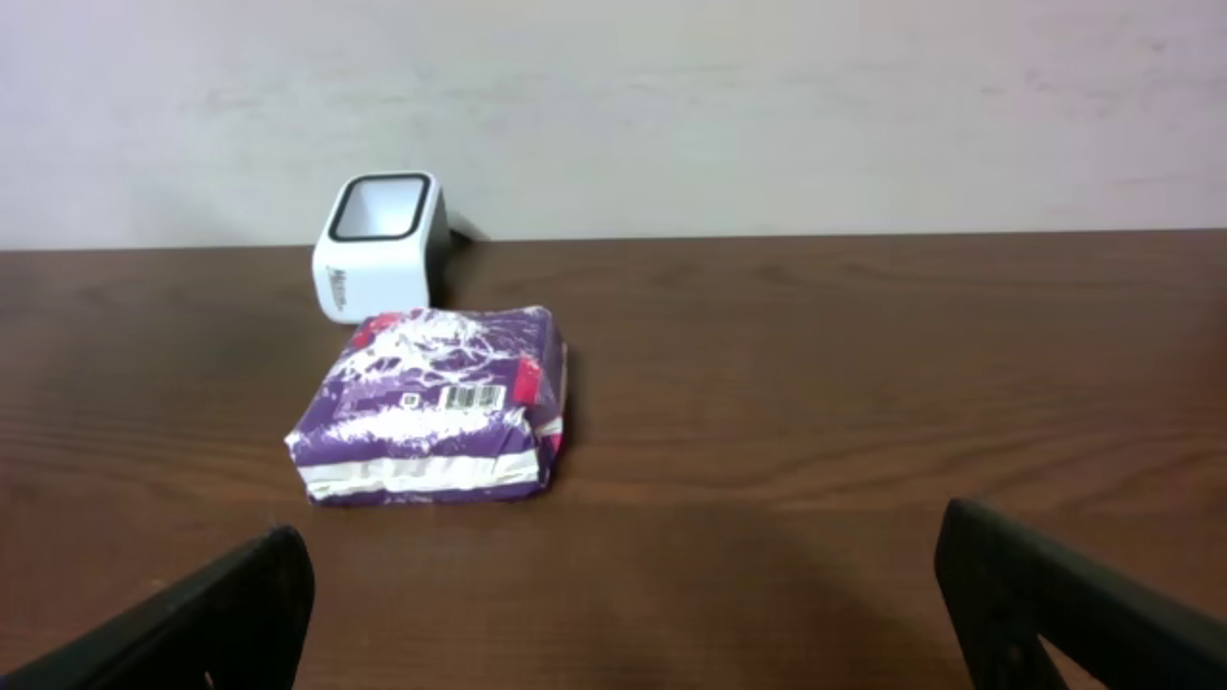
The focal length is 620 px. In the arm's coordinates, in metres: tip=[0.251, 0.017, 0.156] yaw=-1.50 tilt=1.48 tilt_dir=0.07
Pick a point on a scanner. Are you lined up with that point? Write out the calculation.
Scanner: pixel (378, 238)
Going straight down, the gripper lands: below the image
Offset right in the image ≈ -0.181 m
Offset up in the image ≈ 0.387 m
Image right, in the arm's axes = (cos(yaw), sin(yaw)) = (cos(-1.50), sin(-1.50)) = (0.071, -0.997)
Image up, in the arm's axes = (-sin(yaw), cos(yaw)) = (0.997, 0.071)
Move = offset right × image right + offset up × image up = -0.181 × (0.071, -0.997) + 0.387 × (0.997, 0.071) = (0.373, 0.208) m
Target = tip + move = (0.251, 0.017) + (0.373, 0.208) = (0.624, 0.225) m
Distance to move = √(0.373² + 0.208²) = 0.427 m
Lined up (within 0.02 m)? 0.427 ≥ 0.02, so no
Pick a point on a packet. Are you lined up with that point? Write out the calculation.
Packet: pixel (438, 426)
Going straight down, the gripper lands: below the image
Offset right in the image ≈ -0.088 m
Offset up in the image ≈ 0.175 m
Image right, in the arm's axes = (cos(yaw), sin(yaw)) = (cos(-1.50), sin(-1.50)) = (0.071, -0.997)
Image up, in the arm's axes = (-sin(yaw), cos(yaw)) = (0.997, 0.071)
Move = offset right × image right + offset up × image up = -0.088 × (0.071, -0.997) + 0.175 × (0.997, 0.071) = (0.168, 0.100) m
Target = tip + move = (0.251, 0.017) + (0.168, 0.100) = (0.419, 0.117) m
Distance to move = √(0.168² + 0.100²) = 0.196 m
Lined up (within 0.02 m)? 0.196 ≥ 0.02, so no
